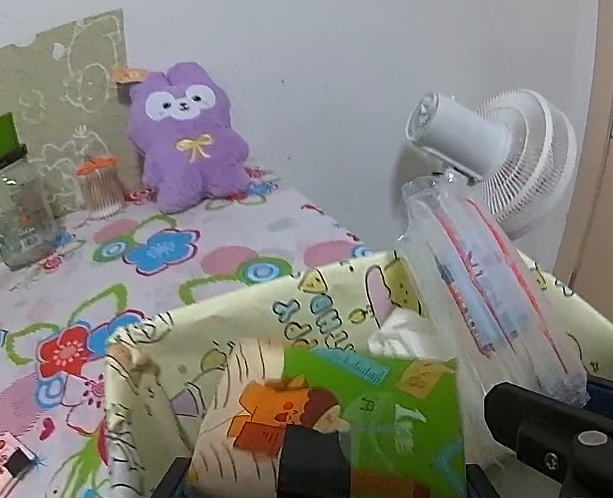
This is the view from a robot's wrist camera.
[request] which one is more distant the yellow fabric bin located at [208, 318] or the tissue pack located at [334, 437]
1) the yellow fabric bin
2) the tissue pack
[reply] 1)
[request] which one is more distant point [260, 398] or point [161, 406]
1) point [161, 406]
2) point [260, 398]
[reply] 1)
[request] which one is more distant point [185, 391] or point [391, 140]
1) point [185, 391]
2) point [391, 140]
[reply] 2)
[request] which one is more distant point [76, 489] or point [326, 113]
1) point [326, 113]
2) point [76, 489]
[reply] 1)
